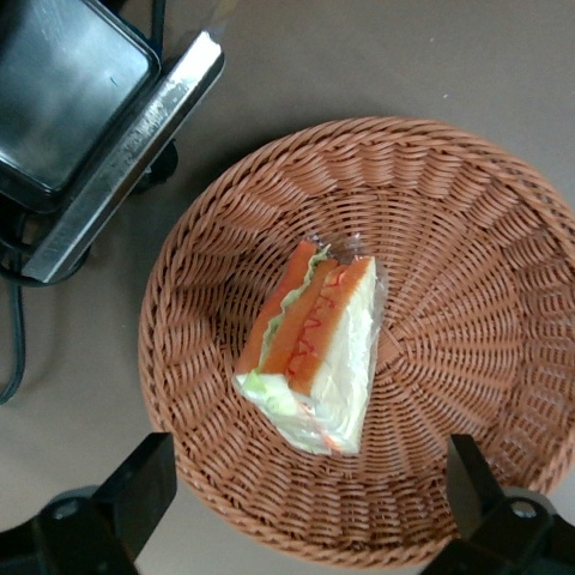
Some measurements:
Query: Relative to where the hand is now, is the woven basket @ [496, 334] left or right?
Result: right
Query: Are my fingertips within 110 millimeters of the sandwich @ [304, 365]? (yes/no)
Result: yes
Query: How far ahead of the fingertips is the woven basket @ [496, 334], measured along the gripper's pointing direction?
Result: 15.8 centimeters
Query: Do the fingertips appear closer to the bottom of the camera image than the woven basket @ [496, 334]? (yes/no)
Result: yes
